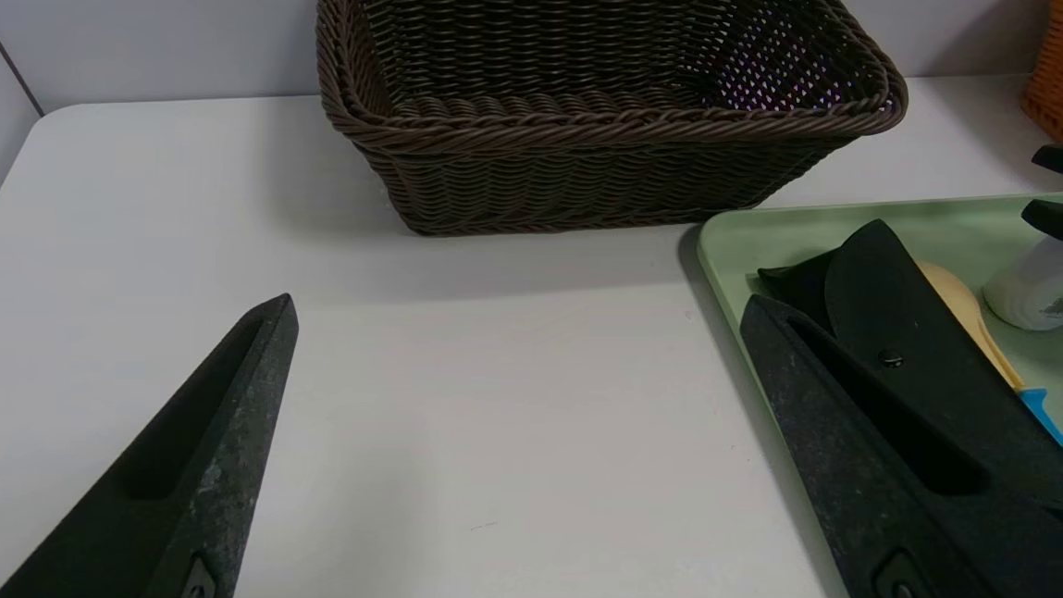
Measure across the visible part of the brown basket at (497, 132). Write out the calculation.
Real span ≈ 27.6 cm
Edge pixels: (328, 117), (901, 117)
Span in pixels = 901 - 328 = 573 px
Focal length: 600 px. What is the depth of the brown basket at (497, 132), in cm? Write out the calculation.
Depth = focal length × real span / span in pixels = 600 × 27.6 / 573 = 28.9 cm
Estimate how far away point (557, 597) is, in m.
0.245
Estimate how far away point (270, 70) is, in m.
0.433
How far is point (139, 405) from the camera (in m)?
0.292
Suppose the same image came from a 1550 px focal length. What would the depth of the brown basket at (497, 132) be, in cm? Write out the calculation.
Depth = focal length × real span / span in pixels = 1550 × 27.6 / 573 = 74.7 cm
